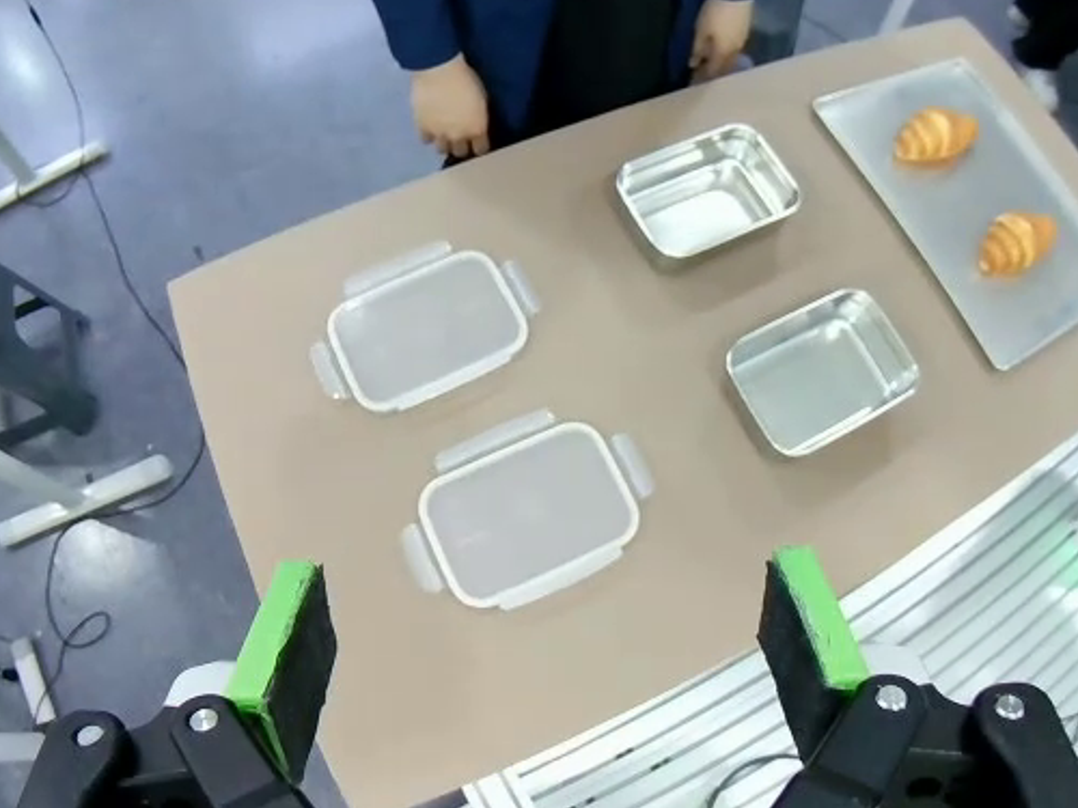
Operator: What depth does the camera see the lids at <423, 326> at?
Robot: 78.2 centimeters
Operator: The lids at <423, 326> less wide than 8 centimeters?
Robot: no
